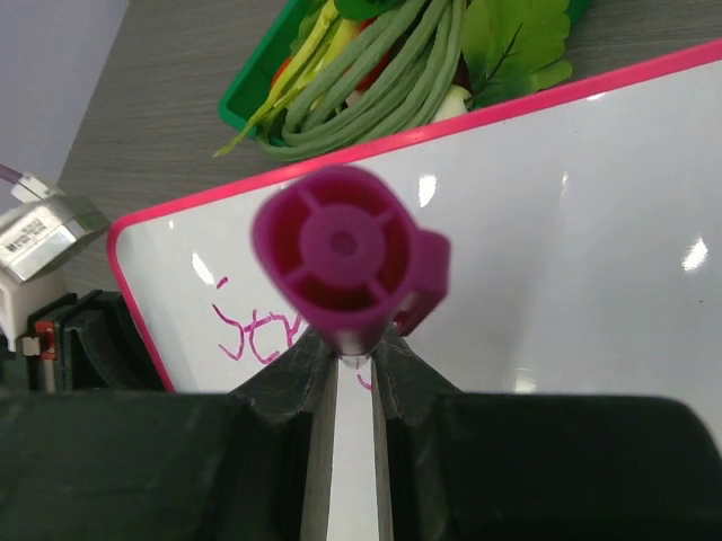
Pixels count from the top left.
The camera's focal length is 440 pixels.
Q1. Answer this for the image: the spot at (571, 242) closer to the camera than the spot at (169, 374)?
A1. yes

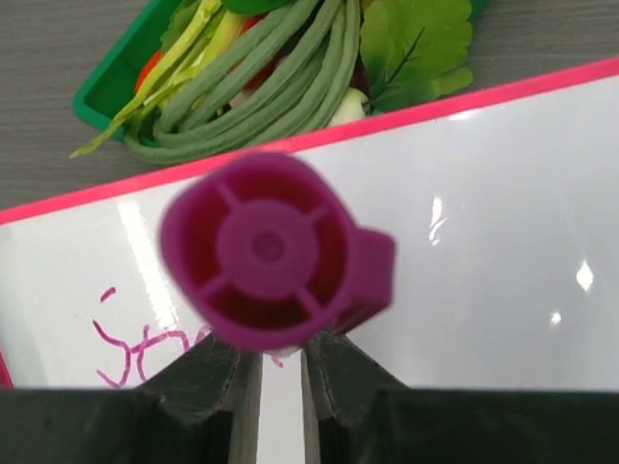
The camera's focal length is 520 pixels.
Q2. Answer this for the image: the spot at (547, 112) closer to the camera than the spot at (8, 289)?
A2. yes

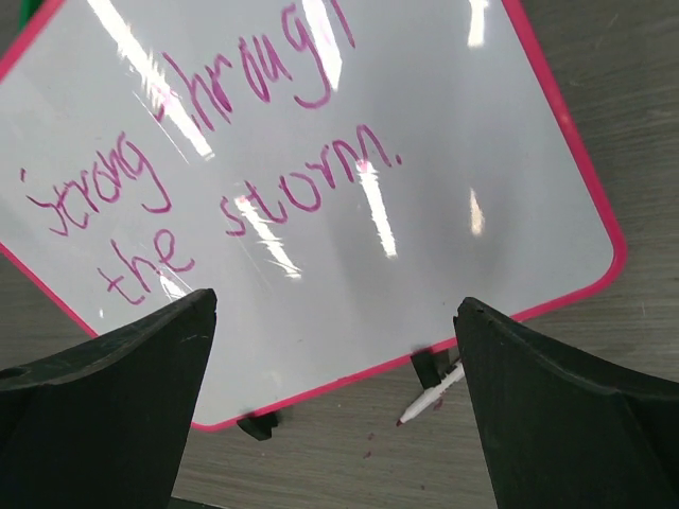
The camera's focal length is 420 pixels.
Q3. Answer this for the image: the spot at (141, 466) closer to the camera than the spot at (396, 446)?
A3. yes

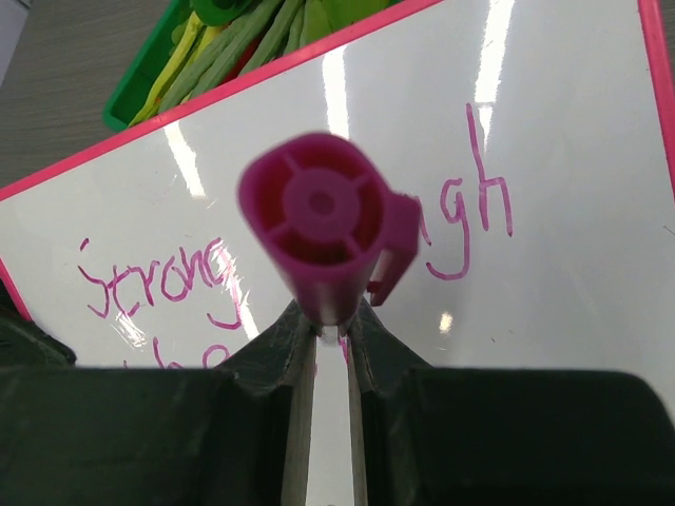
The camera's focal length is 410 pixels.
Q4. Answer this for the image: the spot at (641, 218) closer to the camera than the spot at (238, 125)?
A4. yes

